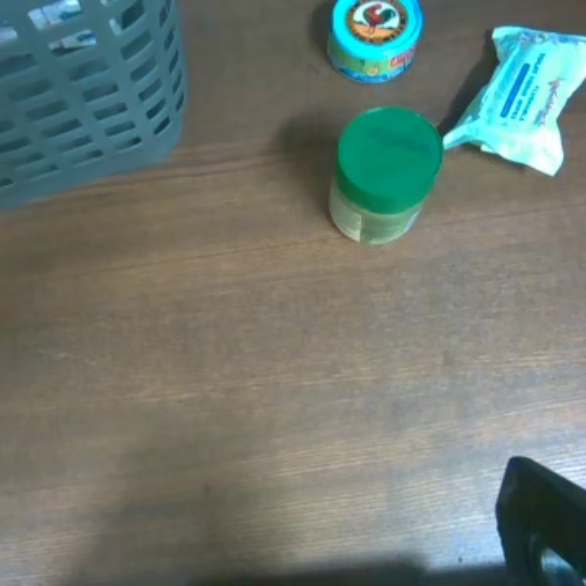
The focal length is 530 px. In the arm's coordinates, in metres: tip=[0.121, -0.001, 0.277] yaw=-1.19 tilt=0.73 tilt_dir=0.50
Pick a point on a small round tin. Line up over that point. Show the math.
Small round tin: pixel (376, 25)
Spot straight below the gripper: (275, 460)
Gap right in the picture ≈ 0.088 m
Gap up in the picture ≈ 0.336 m
Picture right, in the arm's axes = (cos(yaw), sin(yaw)) = (cos(-1.19), sin(-1.19)) = (0.372, -0.928)
Picture up, in the arm's axes = (-sin(yaw), cos(yaw)) = (0.928, 0.372)
Move = gap right × picture right + gap up × picture up = 0.088 × (0.372, -0.928) + 0.336 × (0.928, 0.372) = (0.345, 0.043) m
Target = tip + move = (0.121, -0.001) + (0.345, 0.043) = (0.466, 0.042) m
Distance to move = √(0.345² + 0.043²) = 0.348 m
Lined up before the move (within 0.02 m)? 0.348 ≥ 0.02, so no
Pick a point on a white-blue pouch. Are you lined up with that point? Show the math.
White-blue pouch: pixel (547, 59)
Spot straight below the gripper: (275, 460)
Gap right in the picture ≈ 0.211 m
Gap up in the picture ≈ 0.291 m
Picture right, in the arm's axes = (cos(yaw), sin(yaw)) = (cos(-1.19), sin(-1.19)) = (0.372, -0.928)
Picture up, in the arm's axes = (-sin(yaw), cos(yaw)) = (0.928, 0.372)
Move = gap right × picture right + gap up × picture up = 0.211 × (0.372, -0.928) + 0.291 × (0.928, 0.372) = (0.349, -0.088) m
Target = tip + move = (0.121, -0.001) + (0.349, -0.088) = (0.470, -0.089) m
Distance to move = √(0.349² + (-0.088)²) = 0.360 m
Lined up (within 0.02 m)? 0.360 ≥ 0.02, so no
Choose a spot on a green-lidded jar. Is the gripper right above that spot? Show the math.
Green-lidded jar: pixel (391, 152)
Spot straight below the gripper: (275, 460)
Gap right in the picture ≈ 0.079 m
Gap up in the picture ≈ 0.189 m
Picture right, in the arm's axes = (cos(yaw), sin(yaw)) = (cos(-1.19), sin(-1.19)) = (0.372, -0.928)
Picture up, in the arm's axes = (-sin(yaw), cos(yaw)) = (0.928, 0.372)
Move = gap right × picture right + gap up × picture up = 0.079 × (0.372, -0.928) + 0.189 × (0.928, 0.372) = (0.205, -0.003) m
Target = tip + move = (0.121, -0.001) + (0.205, -0.003) = (0.326, -0.004) m
Distance to move = √(0.205² + (-0.003)²) = 0.205 m
Lined up (within 0.02 m)? 0.205 ≥ 0.02, so no
